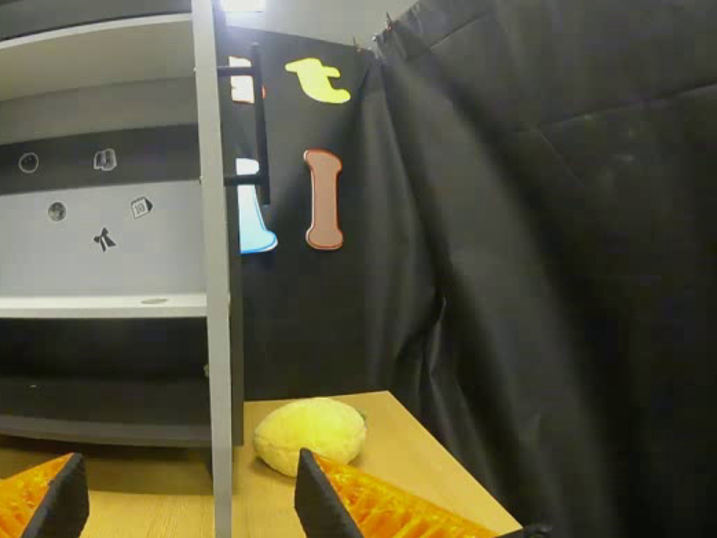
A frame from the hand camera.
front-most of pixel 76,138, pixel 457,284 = Pixel 76,138
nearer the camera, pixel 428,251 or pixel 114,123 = Pixel 114,123
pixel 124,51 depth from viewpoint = 53 cm
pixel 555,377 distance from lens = 97 cm
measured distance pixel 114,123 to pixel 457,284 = 97 cm
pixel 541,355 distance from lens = 101 cm
